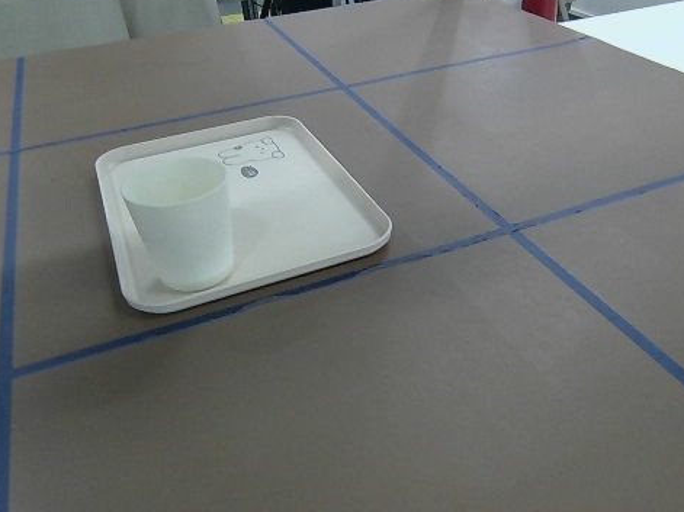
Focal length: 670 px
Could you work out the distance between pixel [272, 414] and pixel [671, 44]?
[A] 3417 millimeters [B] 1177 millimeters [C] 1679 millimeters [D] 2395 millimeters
B
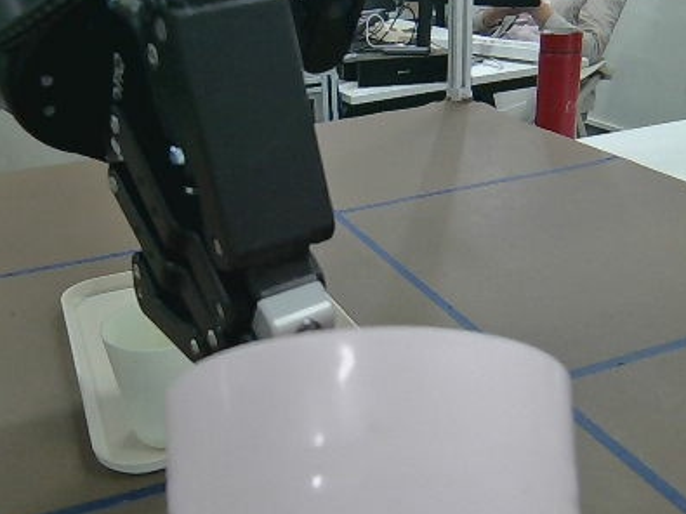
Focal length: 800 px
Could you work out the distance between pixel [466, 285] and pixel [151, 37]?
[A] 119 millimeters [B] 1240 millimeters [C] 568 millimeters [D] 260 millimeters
C
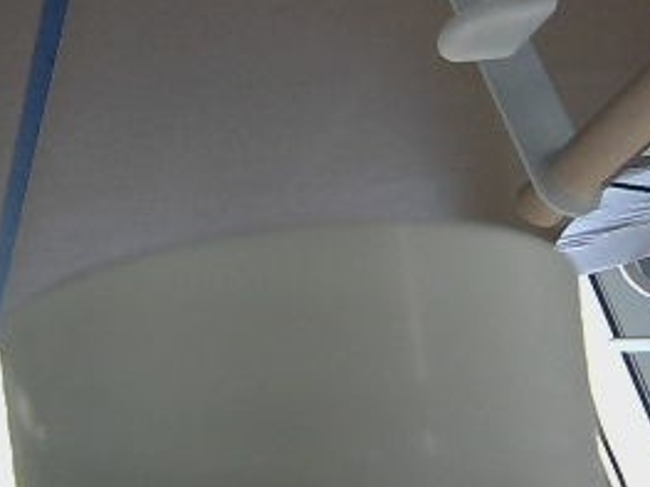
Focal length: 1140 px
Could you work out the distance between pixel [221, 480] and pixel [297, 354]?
13 millimeters.
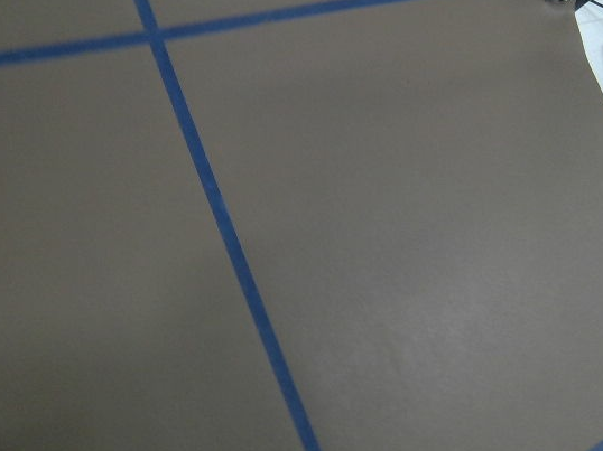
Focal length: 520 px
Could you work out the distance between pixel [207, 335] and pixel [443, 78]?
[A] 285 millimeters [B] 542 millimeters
A
